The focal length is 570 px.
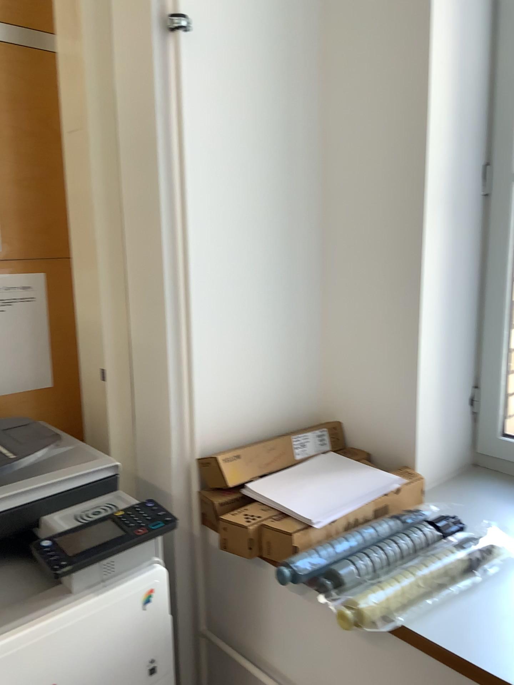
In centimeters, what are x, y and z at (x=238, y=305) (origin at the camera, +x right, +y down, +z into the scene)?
(-4, -7, 138)

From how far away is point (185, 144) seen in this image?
3.99ft

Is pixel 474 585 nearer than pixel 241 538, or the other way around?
pixel 474 585

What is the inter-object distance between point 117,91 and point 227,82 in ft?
0.80

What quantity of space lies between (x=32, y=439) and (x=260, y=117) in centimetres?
88

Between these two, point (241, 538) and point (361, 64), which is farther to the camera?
point (361, 64)

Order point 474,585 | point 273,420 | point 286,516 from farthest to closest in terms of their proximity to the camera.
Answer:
point 273,420, point 286,516, point 474,585

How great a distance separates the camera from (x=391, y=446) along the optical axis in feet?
4.92

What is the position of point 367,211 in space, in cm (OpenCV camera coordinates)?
(28, -32, 146)

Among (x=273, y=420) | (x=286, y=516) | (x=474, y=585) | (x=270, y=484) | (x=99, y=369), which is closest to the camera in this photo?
(x=474, y=585)

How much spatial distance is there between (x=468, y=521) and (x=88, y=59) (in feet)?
4.40

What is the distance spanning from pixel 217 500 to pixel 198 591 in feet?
0.98

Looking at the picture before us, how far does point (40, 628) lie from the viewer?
872 mm

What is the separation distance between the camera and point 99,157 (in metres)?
1.30

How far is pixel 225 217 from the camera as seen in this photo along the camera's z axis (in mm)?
1323

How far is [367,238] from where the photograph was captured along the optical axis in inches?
58.0

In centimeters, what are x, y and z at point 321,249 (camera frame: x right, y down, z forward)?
(18, -24, 157)

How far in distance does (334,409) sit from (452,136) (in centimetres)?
78

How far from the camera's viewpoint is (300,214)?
4.89 ft

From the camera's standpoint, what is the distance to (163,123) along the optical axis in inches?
46.6

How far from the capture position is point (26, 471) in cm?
105

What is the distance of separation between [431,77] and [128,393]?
102 cm
